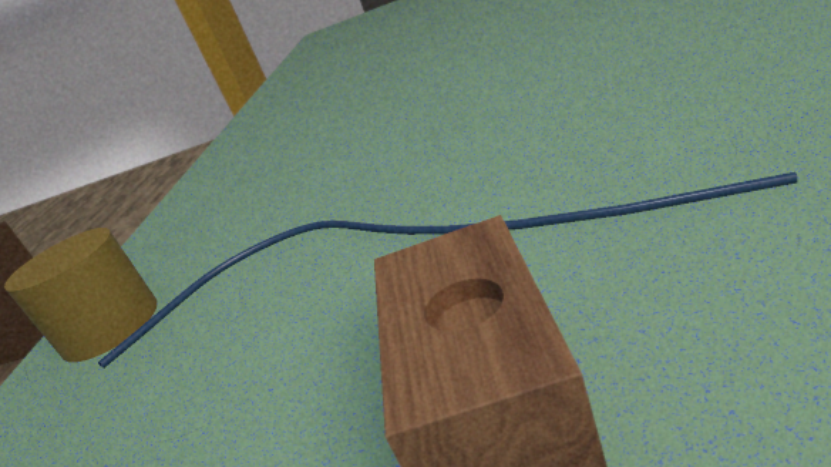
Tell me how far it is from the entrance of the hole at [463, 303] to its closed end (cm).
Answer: about 0.8 cm
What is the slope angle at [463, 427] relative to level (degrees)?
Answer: about 90 degrees
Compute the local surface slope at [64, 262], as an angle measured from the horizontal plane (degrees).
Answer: about 1 degree
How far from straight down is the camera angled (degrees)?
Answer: about 63 degrees
